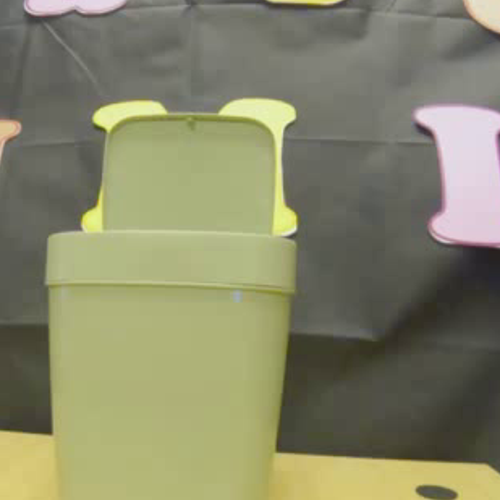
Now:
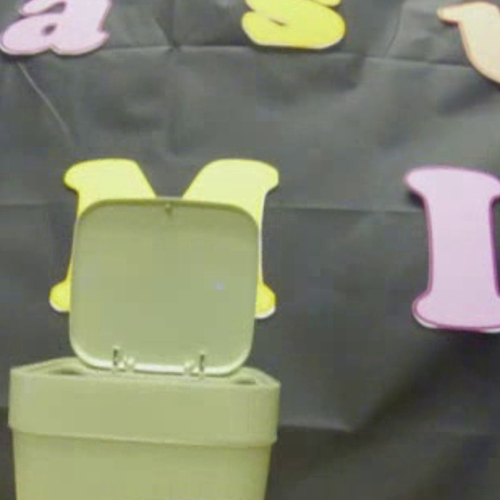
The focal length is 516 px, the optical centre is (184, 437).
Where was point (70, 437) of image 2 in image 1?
[104, 287]
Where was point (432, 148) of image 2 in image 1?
[439, 88]
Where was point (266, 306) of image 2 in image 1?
[287, 226]
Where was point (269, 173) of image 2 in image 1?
[286, 110]
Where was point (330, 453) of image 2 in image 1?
[356, 362]
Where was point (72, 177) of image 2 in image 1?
[99, 117]
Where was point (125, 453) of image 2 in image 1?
[155, 300]
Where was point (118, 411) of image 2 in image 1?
[149, 261]
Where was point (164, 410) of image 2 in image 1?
[190, 259]
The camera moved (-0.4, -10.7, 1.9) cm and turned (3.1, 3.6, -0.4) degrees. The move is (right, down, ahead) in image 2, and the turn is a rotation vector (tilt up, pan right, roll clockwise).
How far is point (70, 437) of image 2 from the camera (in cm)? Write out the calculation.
Same point in image 1: (104, 287)
Lens distortion: too large to triangulate
Estimated depth ≈ 35.0 cm
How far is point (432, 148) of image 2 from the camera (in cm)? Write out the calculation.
Same point in image 1: (439, 88)
Lens distortion: too large to triangulate
Estimated depth ≈ 62.3 cm
